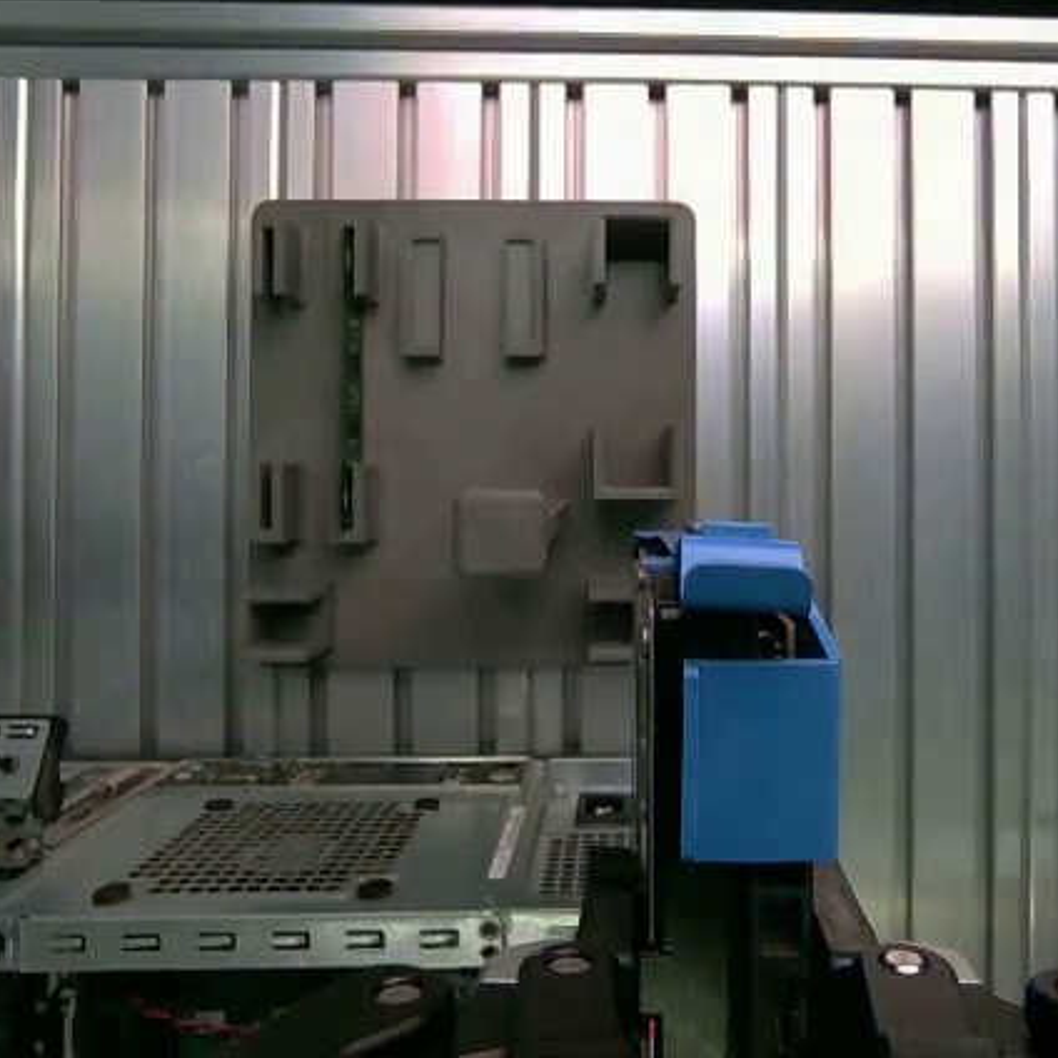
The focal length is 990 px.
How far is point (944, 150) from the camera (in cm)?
47.9
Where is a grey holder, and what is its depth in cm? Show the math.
Position in the image: (472, 395)
Edges: (467, 203), (467, 667)
Size in pixels = 667 - 203 = 464 px
Physical size ≈ 21.6 cm
Depth = focal length × physical size / size in pixels = 990 × 21.6 / 464 = 46.1 cm
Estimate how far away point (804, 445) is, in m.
0.473
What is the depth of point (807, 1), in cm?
129.1
